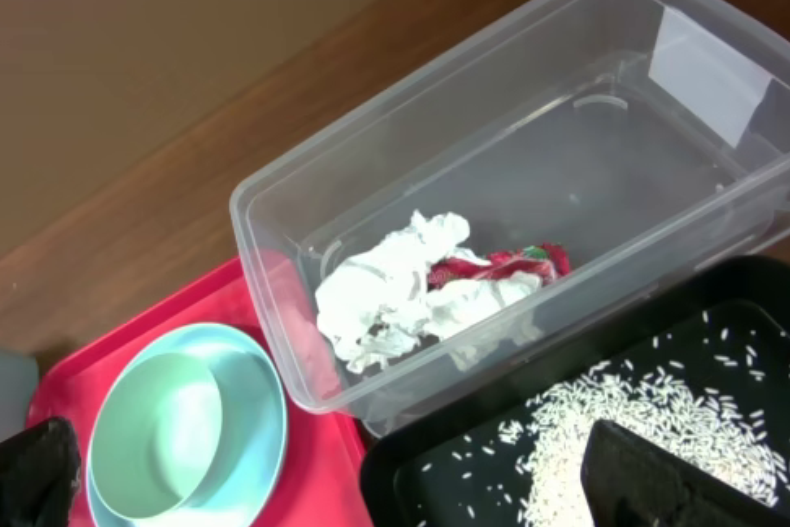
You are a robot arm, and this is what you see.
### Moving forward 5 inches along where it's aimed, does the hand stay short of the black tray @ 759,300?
Yep

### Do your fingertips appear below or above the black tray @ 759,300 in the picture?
Below

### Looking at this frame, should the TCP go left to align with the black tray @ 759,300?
Nope

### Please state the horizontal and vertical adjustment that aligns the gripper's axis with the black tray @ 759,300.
9.8 inches right, 3.2 inches down

